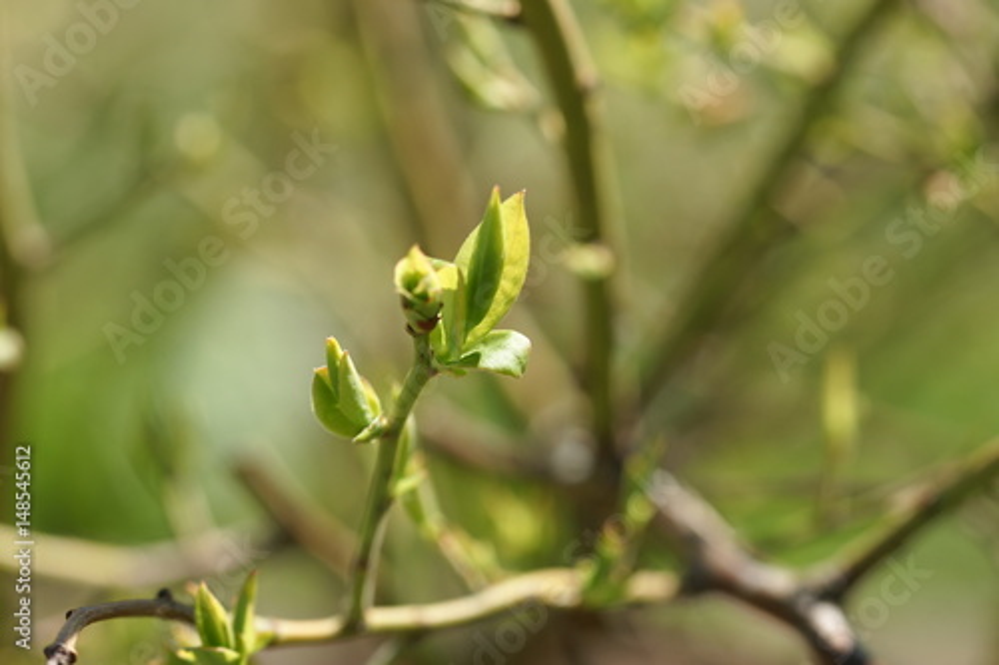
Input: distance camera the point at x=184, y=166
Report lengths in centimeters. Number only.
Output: 39.5
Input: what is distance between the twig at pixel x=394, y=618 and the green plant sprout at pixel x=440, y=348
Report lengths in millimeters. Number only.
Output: 58
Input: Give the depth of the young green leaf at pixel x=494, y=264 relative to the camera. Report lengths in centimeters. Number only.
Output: 22.5
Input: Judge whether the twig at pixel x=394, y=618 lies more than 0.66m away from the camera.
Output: No
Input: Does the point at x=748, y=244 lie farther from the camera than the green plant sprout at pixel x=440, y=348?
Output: Yes
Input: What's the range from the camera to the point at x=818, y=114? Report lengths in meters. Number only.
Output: 0.360
